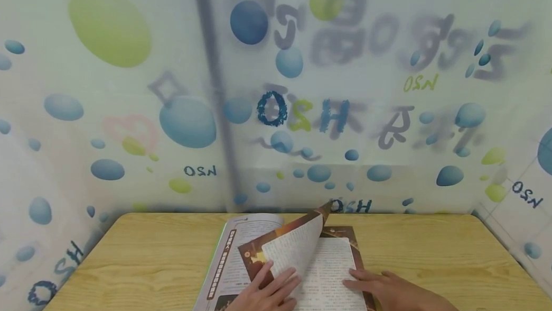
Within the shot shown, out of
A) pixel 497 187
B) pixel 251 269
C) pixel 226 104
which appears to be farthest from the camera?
pixel 497 187

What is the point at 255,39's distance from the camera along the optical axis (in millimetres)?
469

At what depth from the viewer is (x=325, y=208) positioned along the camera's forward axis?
0.582 meters

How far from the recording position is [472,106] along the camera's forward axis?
0.505 meters

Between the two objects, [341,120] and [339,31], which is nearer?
[339,31]

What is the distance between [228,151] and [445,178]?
541mm

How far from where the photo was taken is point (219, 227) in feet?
2.091

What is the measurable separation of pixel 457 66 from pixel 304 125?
1.062ft

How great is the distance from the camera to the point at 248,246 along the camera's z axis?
1.444 ft

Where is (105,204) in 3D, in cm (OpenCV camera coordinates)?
(-42.7, 13.7, 66.1)

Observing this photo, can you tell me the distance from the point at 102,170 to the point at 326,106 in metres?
0.550

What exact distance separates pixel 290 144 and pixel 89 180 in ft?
1.577

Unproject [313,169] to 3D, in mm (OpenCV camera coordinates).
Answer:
(93, 37, 607)

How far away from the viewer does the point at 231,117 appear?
547mm

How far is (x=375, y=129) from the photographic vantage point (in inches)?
21.17

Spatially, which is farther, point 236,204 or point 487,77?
point 236,204

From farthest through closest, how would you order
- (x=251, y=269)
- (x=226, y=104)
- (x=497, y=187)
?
(x=497, y=187) → (x=226, y=104) → (x=251, y=269)

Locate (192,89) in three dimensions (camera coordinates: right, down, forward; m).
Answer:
(-0.161, -0.142, 0.513)

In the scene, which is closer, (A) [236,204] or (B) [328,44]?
(B) [328,44]

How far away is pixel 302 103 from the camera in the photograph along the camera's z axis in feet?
1.720

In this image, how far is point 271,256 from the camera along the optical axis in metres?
0.451

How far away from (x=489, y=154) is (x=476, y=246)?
0.251 meters

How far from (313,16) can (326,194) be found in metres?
0.443
